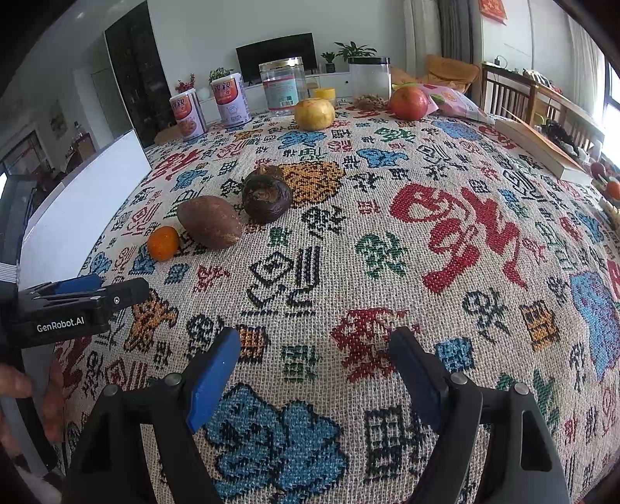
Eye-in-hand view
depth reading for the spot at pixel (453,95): 351 mm
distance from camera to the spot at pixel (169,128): 2247 mm
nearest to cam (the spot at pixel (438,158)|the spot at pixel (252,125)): The spot at pixel (438,158)
